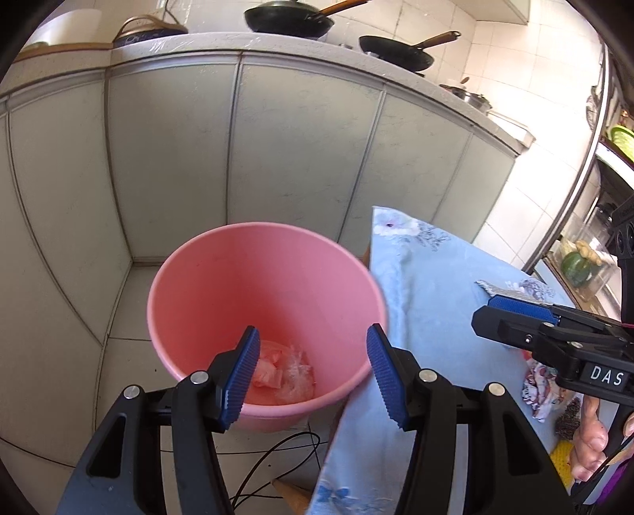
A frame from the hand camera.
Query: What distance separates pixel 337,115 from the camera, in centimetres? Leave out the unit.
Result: 57.0
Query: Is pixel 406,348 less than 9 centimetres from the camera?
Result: No
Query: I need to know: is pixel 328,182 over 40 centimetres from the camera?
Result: Yes
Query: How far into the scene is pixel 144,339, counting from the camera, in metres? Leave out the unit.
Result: 0.574
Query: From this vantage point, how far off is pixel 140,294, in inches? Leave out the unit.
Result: 26.5
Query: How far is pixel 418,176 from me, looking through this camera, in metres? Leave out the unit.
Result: 0.760
